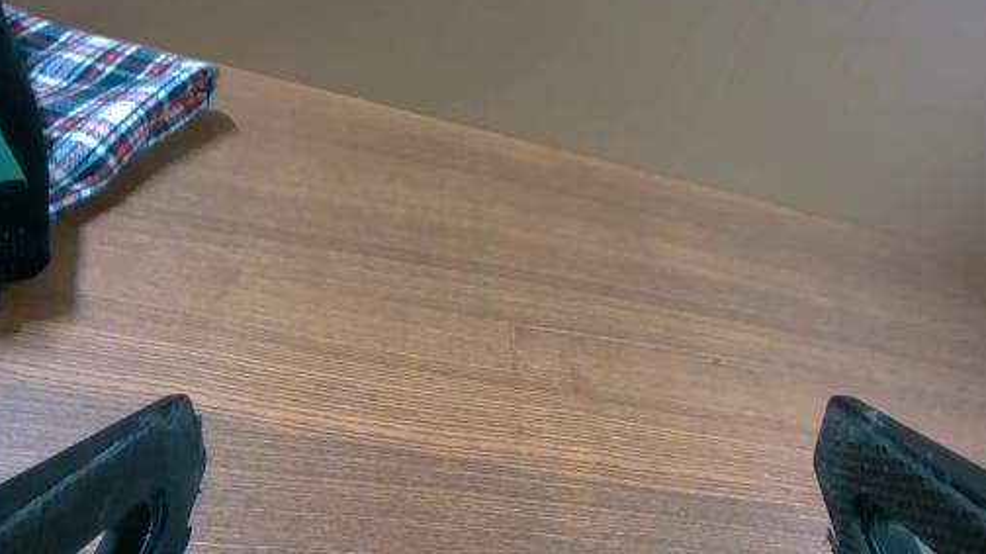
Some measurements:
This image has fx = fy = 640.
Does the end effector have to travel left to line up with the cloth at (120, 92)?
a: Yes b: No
a: Yes
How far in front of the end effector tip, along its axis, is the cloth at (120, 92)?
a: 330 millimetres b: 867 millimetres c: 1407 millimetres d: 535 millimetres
a: 330 millimetres
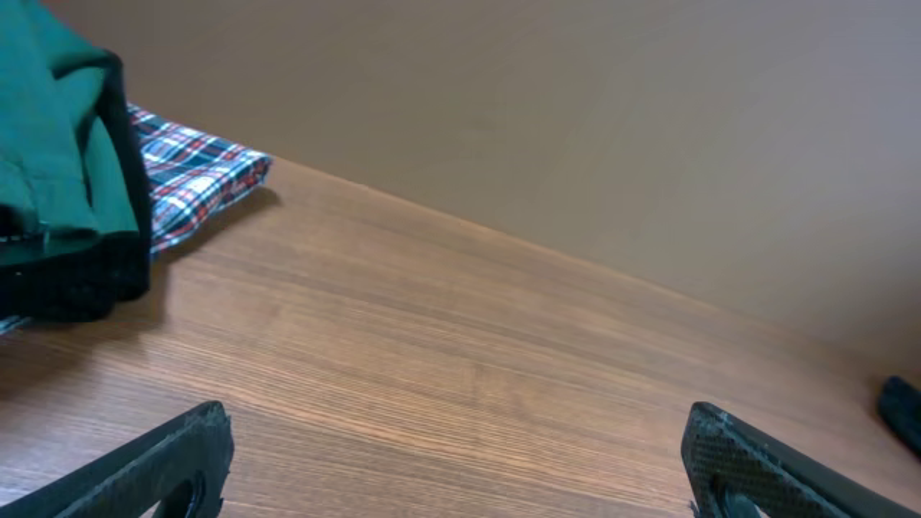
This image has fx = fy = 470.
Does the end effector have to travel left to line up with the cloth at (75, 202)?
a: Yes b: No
a: Yes
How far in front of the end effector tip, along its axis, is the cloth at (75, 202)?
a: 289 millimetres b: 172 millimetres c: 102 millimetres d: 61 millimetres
b: 172 millimetres
